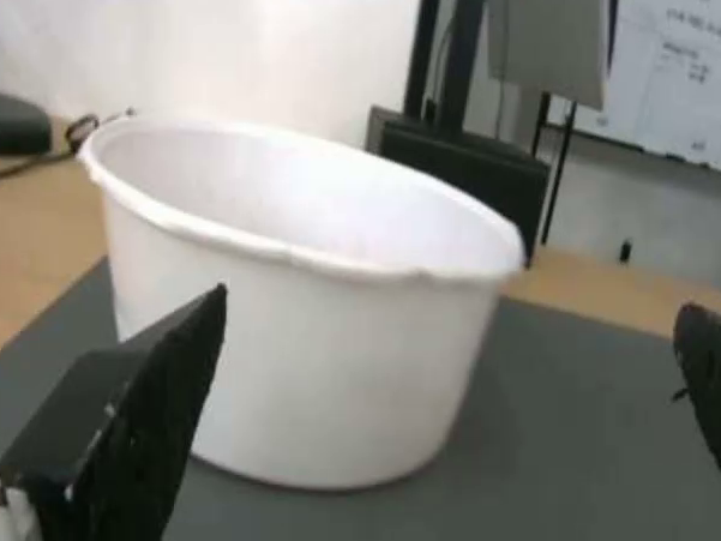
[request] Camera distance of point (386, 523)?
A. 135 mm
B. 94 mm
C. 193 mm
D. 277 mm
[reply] D. 277 mm
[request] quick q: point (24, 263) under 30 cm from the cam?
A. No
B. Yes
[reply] A. No
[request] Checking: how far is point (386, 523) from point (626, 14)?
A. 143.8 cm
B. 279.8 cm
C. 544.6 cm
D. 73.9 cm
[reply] B. 279.8 cm
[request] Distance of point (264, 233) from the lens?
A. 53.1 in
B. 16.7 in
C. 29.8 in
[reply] B. 16.7 in
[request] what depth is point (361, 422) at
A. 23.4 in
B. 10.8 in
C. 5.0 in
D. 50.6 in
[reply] B. 10.8 in
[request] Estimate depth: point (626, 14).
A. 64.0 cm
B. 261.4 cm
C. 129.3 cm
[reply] B. 261.4 cm
